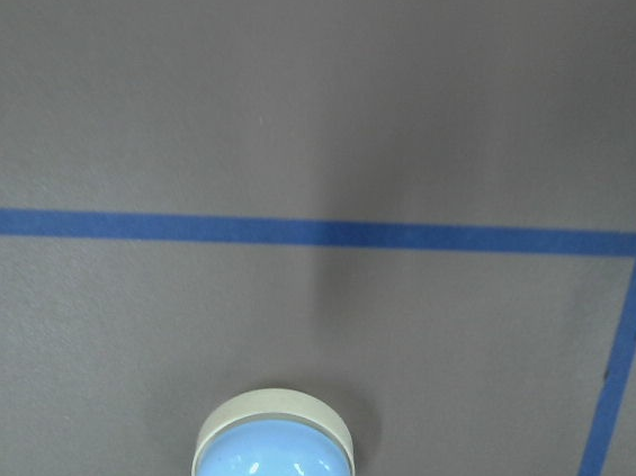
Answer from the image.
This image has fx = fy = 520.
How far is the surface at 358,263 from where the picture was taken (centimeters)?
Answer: 19.6 cm
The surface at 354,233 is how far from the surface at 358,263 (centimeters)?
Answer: 1.2 cm
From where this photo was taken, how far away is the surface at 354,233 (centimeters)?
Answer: 19.2 cm
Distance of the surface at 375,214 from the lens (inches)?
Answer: 7.5 in
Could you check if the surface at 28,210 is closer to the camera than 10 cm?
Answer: No
